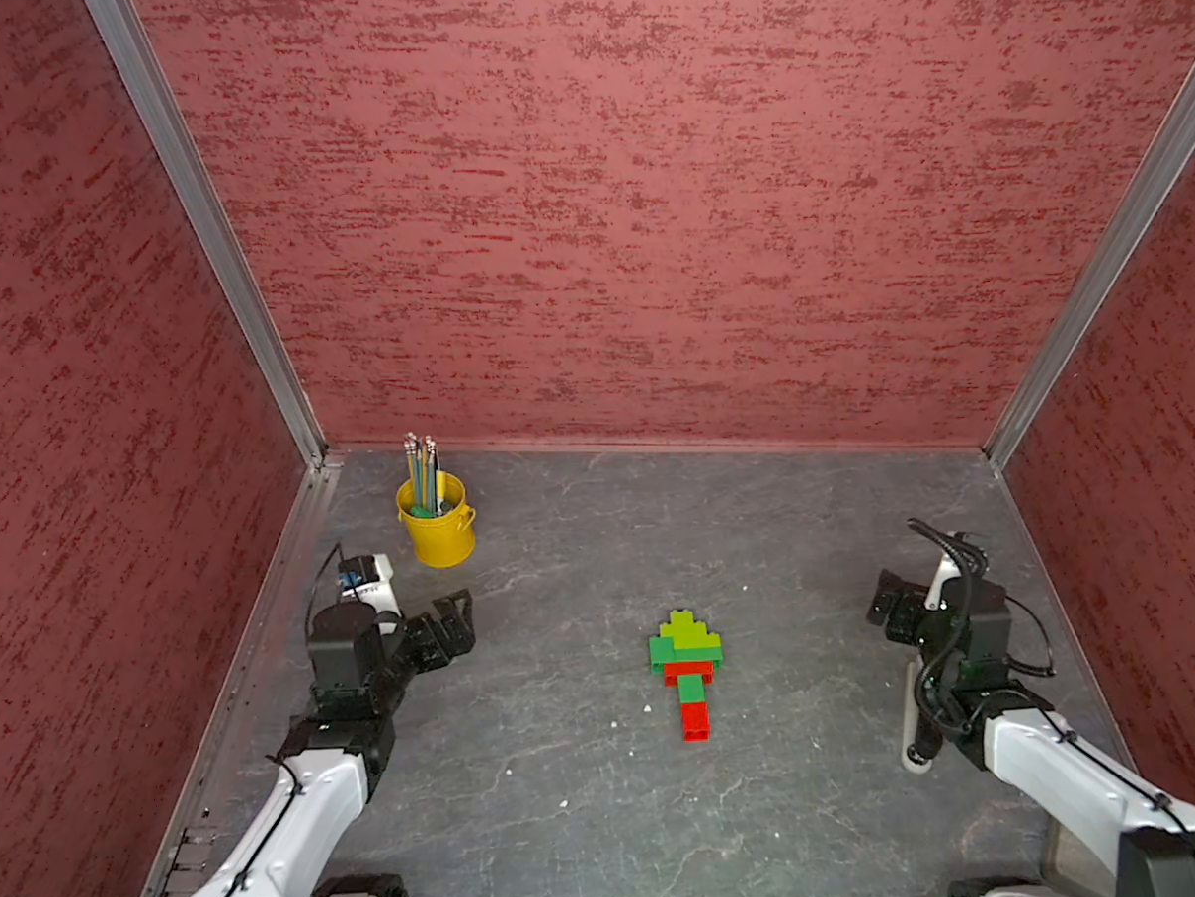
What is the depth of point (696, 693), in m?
0.917
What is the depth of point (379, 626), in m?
0.689
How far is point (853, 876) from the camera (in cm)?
81.5
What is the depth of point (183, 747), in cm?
90.5
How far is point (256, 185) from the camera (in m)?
0.915
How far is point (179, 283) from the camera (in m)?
0.902
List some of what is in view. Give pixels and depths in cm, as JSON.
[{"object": "yellow pencil cup", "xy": [443, 529], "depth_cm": 101.4}, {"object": "pencils in cup", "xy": [424, 474], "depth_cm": 100.3}]
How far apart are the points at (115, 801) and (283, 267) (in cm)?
70.4
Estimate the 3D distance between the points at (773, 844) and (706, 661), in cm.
23.1
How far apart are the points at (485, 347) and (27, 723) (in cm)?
71.1
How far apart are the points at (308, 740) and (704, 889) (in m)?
0.468
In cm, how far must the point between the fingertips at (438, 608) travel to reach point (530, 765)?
22.8
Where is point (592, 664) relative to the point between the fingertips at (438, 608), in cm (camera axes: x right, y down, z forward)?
18.3, 9.1, 10.8
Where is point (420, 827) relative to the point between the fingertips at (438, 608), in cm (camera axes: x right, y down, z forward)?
-1.4, 25.5, -2.8
